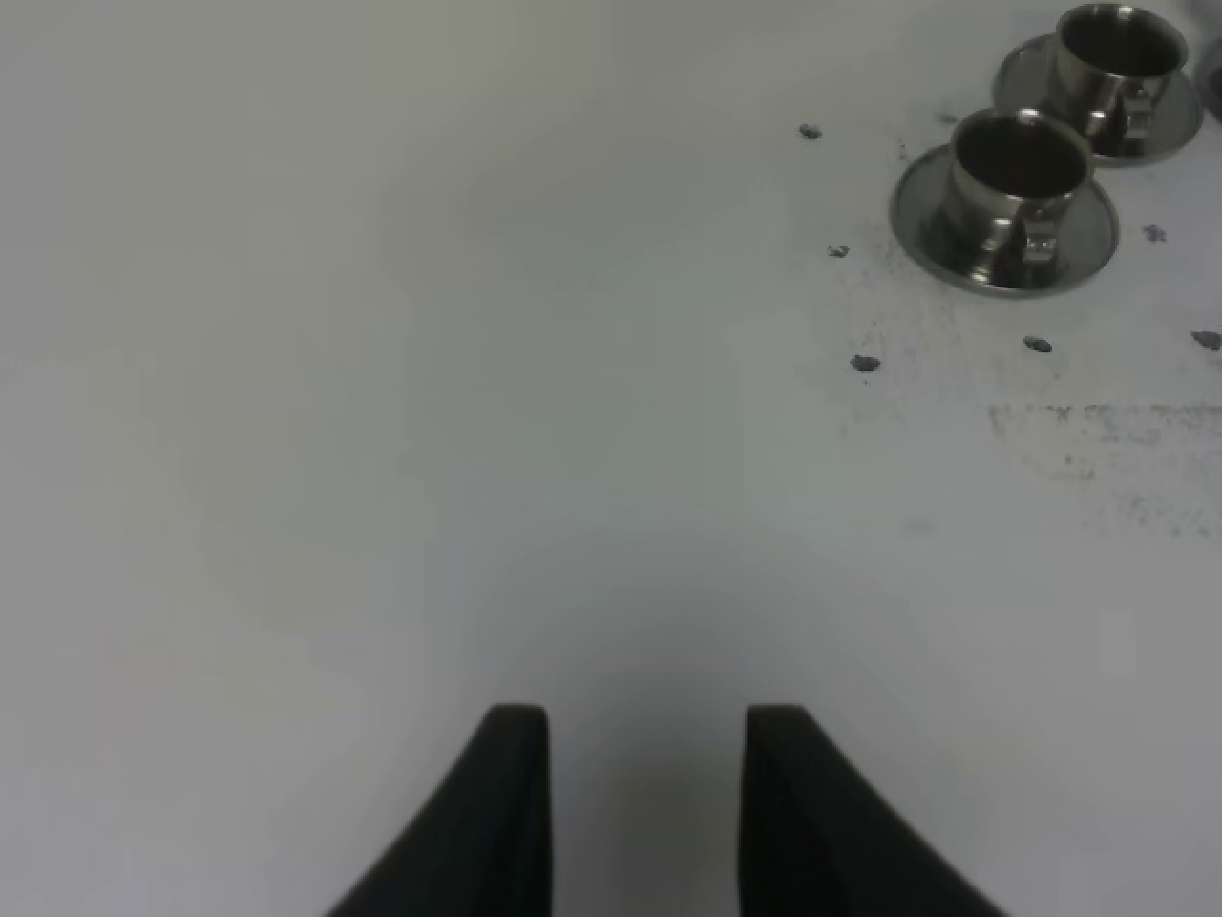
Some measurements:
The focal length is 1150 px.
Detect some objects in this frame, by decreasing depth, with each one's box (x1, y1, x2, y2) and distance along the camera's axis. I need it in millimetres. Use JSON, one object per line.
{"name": "metal saucer", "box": [993, 34, 1203, 166], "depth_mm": 553}
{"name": "metal cup", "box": [1048, 4, 1188, 149], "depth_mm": 536}
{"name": "metal saucer", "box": [892, 145, 1119, 298], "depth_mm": 492}
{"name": "metal cup", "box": [941, 109, 1094, 273], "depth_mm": 484}

